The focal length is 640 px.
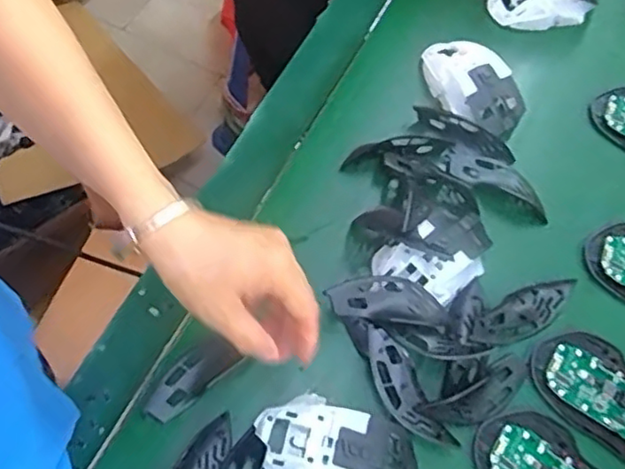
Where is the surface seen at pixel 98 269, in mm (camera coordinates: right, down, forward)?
(-308, 50, 901)

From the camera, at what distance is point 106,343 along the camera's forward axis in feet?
1.624

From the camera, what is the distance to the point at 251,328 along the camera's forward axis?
15.00 inches

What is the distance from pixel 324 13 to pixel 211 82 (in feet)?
3.011

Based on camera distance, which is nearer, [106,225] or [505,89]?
[505,89]

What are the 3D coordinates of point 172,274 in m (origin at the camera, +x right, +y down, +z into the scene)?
(-0.081, 0.023, 0.363)

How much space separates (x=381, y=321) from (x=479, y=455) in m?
0.118

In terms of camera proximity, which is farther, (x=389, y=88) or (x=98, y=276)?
(x=98, y=276)

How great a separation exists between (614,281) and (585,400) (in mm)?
107

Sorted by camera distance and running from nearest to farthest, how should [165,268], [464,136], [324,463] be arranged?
[165,268] → [324,463] → [464,136]

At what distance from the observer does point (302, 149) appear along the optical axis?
588 millimetres

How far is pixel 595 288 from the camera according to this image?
1.799ft

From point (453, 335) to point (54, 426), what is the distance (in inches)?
11.84

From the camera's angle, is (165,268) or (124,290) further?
(124,290)

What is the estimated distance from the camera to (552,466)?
480 mm

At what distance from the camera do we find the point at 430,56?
2.048 ft

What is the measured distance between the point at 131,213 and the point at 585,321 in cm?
37.7

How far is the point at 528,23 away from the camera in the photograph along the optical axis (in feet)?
2.141

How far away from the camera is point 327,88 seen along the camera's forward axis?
62.3cm

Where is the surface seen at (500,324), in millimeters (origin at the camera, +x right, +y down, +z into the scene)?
(149, 70, 521)

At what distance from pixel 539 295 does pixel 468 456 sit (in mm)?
142

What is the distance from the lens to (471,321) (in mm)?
518

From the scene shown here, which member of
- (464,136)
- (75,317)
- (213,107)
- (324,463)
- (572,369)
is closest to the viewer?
(324,463)
